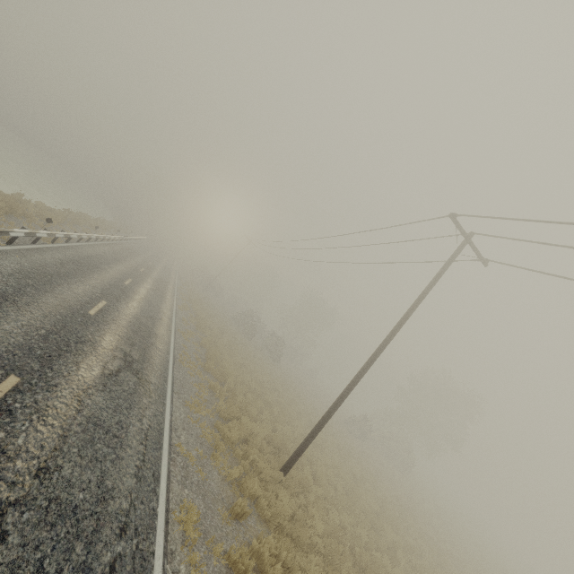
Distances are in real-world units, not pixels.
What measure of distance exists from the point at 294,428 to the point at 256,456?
8.15 m

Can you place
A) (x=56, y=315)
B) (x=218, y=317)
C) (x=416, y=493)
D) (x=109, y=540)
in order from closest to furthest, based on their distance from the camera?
(x=109, y=540), (x=56, y=315), (x=416, y=493), (x=218, y=317)

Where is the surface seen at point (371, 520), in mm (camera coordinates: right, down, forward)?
(3885, 10710, 13156)

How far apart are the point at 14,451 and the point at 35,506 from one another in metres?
0.97

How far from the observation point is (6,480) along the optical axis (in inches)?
161

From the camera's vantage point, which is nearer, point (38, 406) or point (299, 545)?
point (38, 406)

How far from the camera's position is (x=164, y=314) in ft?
59.7

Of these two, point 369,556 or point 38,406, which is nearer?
point 38,406

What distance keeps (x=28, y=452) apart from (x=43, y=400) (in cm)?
134

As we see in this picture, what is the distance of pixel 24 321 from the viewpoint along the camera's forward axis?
7.43m

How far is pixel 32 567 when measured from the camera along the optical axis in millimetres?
3521

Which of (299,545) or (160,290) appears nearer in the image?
(299,545)

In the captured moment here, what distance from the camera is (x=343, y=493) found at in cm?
1383

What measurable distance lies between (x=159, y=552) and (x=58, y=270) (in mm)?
11432

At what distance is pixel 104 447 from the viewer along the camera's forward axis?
5.88 meters

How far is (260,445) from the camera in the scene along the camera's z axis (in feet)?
39.8

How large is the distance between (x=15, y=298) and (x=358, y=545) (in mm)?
14150

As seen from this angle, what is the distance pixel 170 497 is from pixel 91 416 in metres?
2.49

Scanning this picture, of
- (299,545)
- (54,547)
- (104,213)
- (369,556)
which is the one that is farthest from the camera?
(104,213)

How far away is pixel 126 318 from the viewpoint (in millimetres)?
12641

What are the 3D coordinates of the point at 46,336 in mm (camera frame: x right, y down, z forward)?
(-6303, 1303, 7512)

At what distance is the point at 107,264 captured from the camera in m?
18.4
